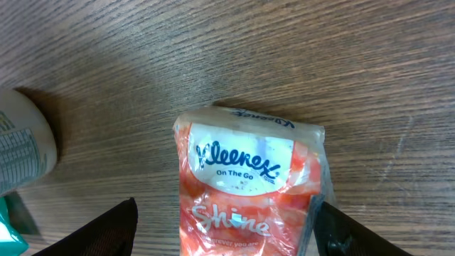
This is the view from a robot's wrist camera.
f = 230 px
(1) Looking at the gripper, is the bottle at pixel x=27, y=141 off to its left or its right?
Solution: left
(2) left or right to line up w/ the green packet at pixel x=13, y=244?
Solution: left
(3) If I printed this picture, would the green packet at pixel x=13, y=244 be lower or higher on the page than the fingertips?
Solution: lower
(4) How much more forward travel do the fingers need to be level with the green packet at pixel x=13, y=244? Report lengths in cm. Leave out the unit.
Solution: 7.2
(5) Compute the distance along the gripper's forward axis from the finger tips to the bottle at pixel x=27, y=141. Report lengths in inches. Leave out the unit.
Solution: 1.9
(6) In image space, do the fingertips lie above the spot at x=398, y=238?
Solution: yes
